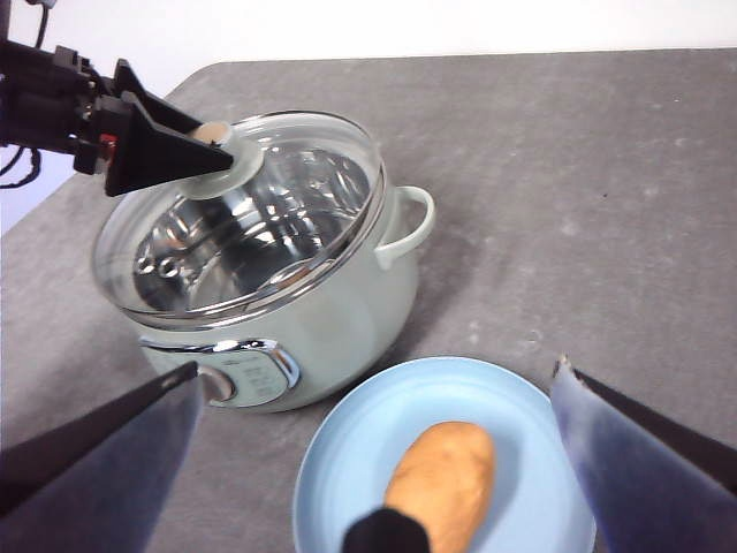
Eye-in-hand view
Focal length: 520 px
Question: Where's the lid at pixel (211,250) relative to the claw, left or right?
Answer: Left.

Question: Please find the distance between the plate at pixel (538,513) and the gripper's fingertips. [cm]
Answer: 8.2cm.

Question: What's the camera's distance to the potato at pixel (441,484) in cm?
Answer: 8.0cm.

Question: what's the side-to-side gap from the fingers to the potato at pixel (441,484)
[cm]
Answer: 1.0cm right.

Question: Compute the distance along the gripper's forward axis from the finger tips to the lid at pixel (211,250). [cm]
Answer: 33.9cm.

